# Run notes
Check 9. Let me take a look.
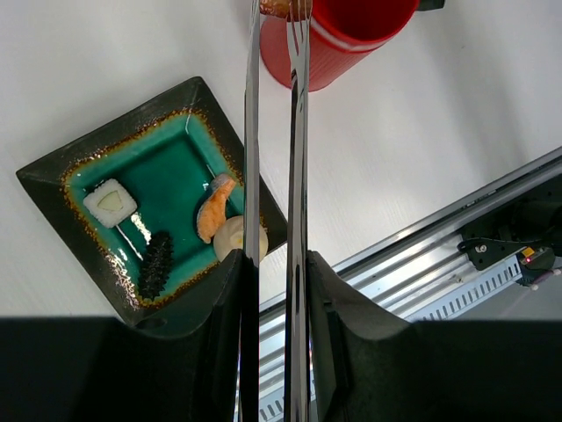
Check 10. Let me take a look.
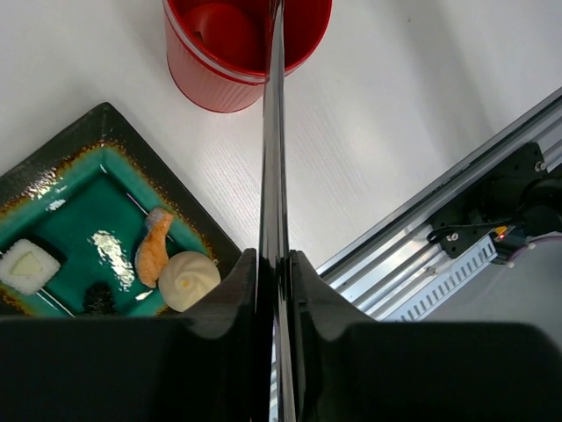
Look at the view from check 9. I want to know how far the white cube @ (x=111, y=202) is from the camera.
340 mm
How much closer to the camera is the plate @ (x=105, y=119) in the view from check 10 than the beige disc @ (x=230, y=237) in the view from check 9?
56 mm
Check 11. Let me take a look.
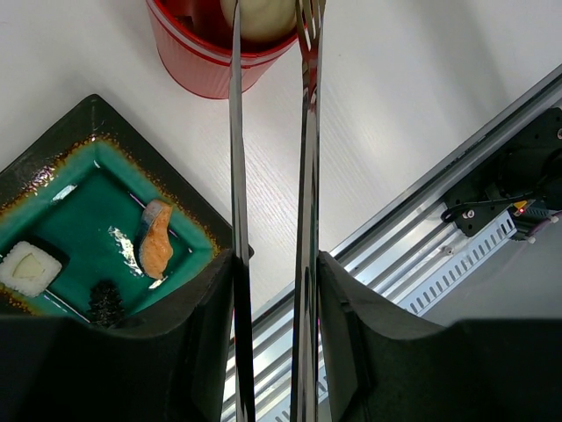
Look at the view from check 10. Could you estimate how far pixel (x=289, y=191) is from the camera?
384 mm
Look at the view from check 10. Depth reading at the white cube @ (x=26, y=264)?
290 mm
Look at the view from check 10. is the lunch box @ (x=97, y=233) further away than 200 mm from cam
yes
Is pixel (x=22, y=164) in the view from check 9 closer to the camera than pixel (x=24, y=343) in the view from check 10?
no
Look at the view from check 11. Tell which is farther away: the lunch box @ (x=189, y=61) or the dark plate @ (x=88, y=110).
the dark plate
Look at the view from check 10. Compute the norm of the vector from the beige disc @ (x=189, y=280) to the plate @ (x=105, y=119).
162 mm
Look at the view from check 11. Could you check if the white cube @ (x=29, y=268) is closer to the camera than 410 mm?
yes
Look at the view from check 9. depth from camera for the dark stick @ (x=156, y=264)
359 mm
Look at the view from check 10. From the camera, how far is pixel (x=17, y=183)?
289 mm
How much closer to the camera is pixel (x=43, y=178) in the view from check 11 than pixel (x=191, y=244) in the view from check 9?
93 mm
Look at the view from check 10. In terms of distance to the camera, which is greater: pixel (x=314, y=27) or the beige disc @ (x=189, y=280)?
the beige disc @ (x=189, y=280)
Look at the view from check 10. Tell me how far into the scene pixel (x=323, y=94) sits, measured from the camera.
381 mm
